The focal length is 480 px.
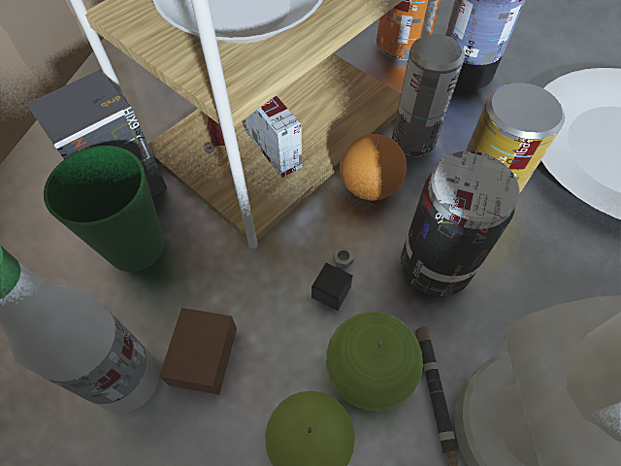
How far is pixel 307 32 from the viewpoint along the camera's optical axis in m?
0.40

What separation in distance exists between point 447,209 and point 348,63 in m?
0.34

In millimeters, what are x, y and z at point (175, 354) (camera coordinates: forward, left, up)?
(415, 117, -106)

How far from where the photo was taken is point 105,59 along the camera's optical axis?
0.45 m

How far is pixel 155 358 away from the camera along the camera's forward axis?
0.45 metres

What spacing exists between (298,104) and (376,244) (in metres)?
0.21

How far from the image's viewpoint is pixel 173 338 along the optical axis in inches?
16.65

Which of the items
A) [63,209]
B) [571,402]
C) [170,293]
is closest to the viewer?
[571,402]

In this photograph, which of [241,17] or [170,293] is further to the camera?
[170,293]

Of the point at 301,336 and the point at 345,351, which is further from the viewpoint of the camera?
the point at 301,336

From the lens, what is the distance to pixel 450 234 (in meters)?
0.38

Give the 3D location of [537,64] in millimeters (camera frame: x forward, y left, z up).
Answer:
(650, -308, 228)

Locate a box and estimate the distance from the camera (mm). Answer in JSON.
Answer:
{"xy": [277, 135], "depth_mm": 481}

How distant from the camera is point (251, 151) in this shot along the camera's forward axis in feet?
1.83

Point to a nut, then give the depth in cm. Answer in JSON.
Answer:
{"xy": [343, 252], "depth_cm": 49.9}

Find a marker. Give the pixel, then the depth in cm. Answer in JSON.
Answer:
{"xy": [438, 397], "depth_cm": 41.7}

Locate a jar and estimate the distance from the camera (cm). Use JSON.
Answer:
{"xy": [458, 221], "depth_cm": 36.6}

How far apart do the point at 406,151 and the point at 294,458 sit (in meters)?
0.36

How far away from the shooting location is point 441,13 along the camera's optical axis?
708 millimetres

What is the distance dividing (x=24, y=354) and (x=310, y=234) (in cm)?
29.2

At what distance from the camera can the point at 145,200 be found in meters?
0.42
